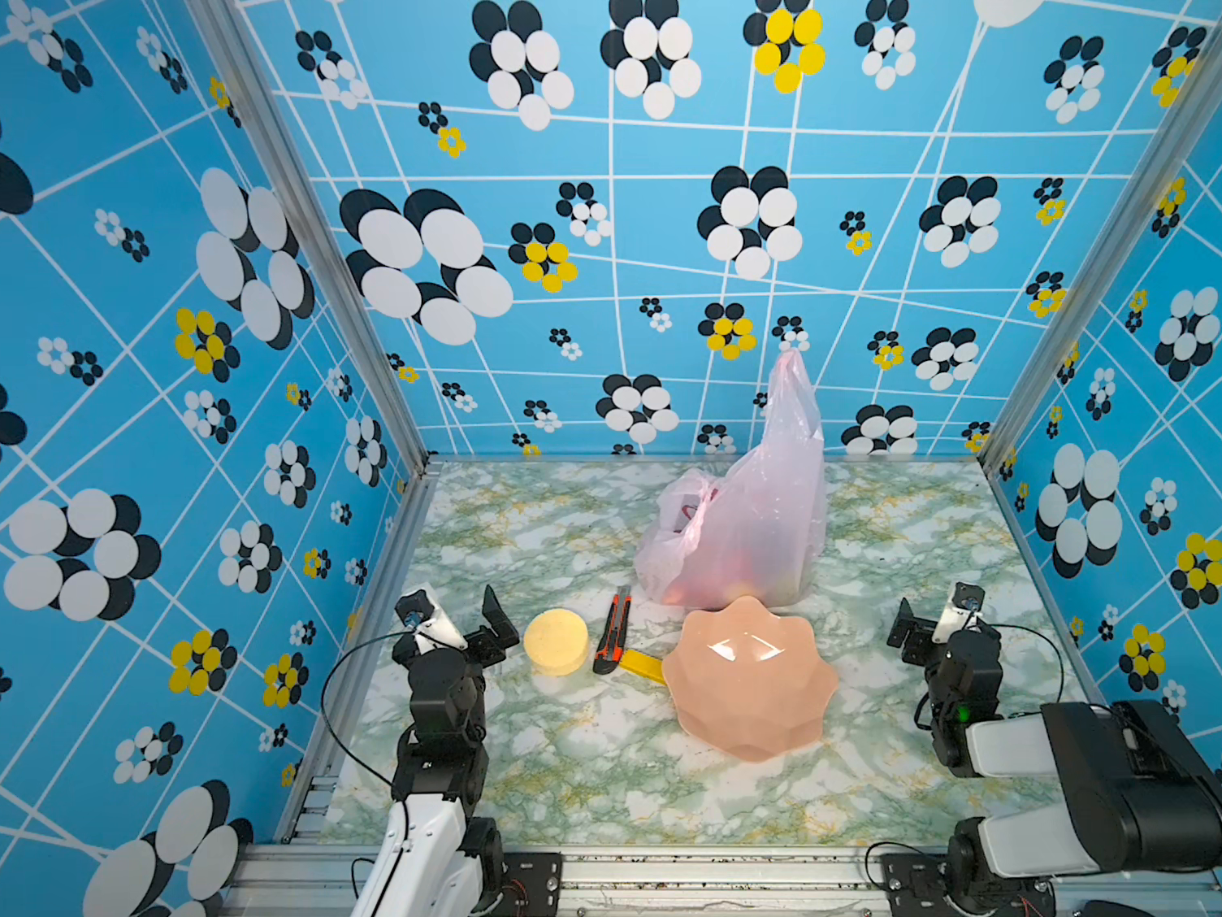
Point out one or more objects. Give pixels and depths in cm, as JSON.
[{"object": "pink plastic bag", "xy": [747, 531], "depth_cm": 90.1}, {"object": "yellow flat piece", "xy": [638, 663], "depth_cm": 93.8}, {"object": "pink scalloped fruit plate", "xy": [746, 680], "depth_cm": 92.7}]
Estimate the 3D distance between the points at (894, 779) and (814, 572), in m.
0.349
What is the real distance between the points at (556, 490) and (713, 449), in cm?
33.9
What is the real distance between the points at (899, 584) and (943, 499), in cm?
23.4
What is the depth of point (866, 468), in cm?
122.2
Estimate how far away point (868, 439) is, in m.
1.240
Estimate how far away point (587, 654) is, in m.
0.948
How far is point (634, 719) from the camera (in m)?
0.894
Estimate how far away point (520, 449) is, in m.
1.260
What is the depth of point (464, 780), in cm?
59.9
